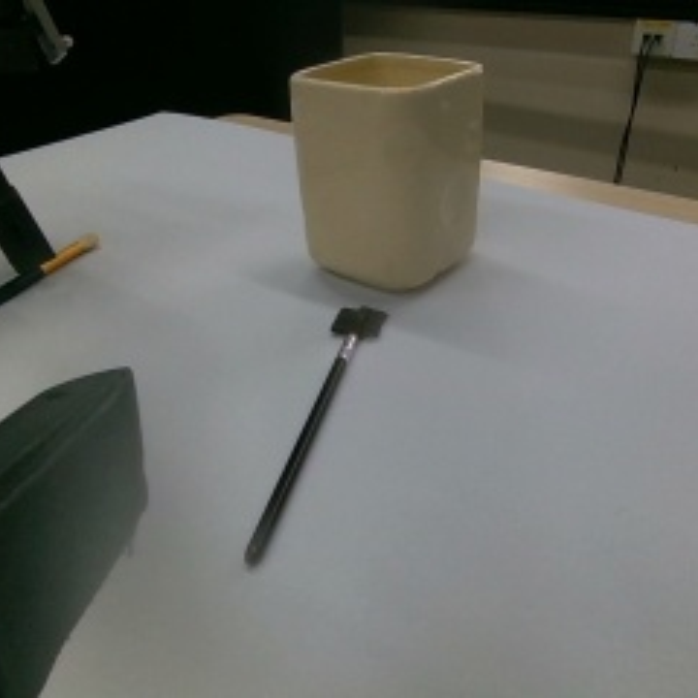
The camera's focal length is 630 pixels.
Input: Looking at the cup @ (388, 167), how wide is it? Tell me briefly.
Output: Width-wise, the cup @ (388, 167) comes in at 98 mm.
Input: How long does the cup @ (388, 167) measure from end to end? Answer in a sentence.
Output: Based on the photo, the length of the cup @ (388, 167) is estimated at 139 mm.
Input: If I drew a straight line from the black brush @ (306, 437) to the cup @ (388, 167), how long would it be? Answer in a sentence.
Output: The straight-line distance between the black brush @ (306, 437) and the cup @ (388, 167) is 138 mm.
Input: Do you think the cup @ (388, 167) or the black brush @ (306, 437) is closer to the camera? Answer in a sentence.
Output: The cup @ (388, 167) and the black brush @ (306, 437) differ in depth, and the closer of them is the black brush.
